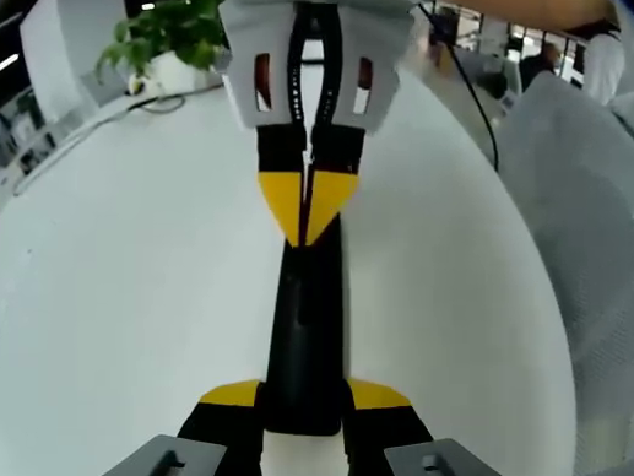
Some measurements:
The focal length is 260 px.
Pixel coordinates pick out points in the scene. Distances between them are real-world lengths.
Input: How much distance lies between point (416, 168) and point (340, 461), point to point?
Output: They're about 26.1 cm apart.
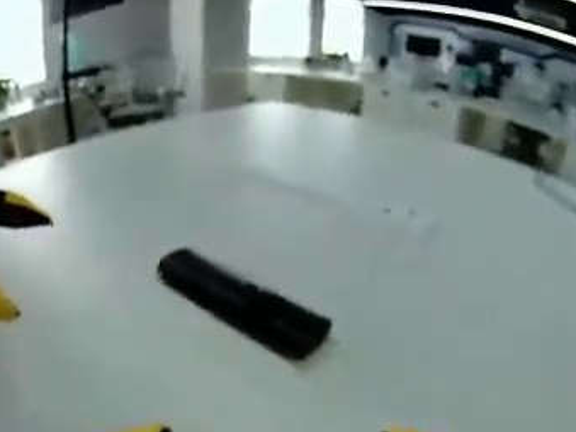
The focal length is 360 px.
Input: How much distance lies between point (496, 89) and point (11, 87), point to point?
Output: They're about 472.8 cm apart.
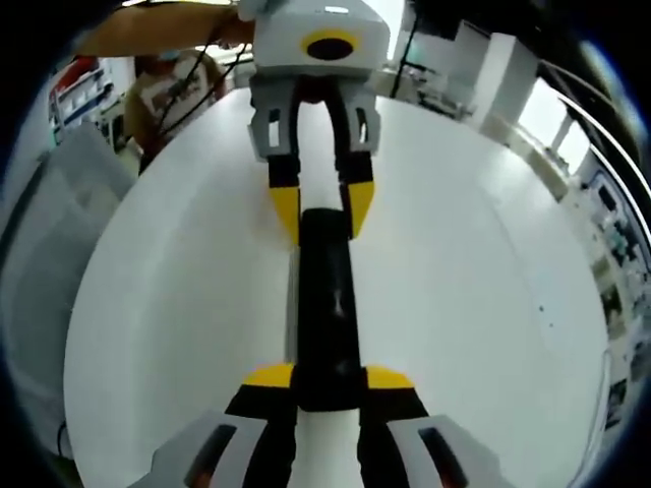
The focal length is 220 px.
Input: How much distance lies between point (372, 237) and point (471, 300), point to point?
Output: They're about 12.4 cm apart.
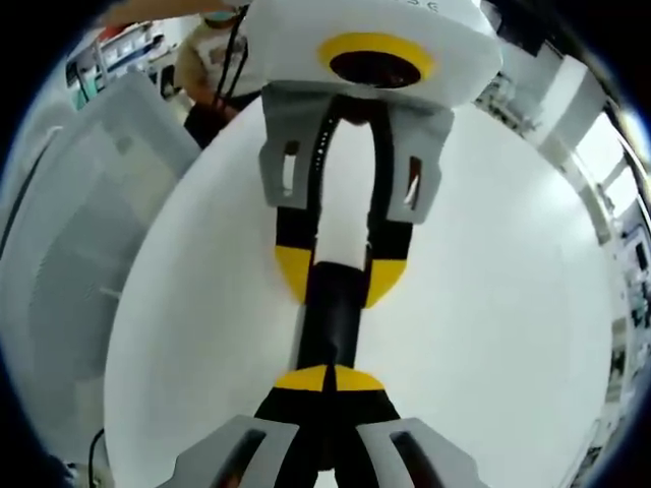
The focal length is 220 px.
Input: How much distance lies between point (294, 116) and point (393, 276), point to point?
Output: They're about 10.2 cm apart.
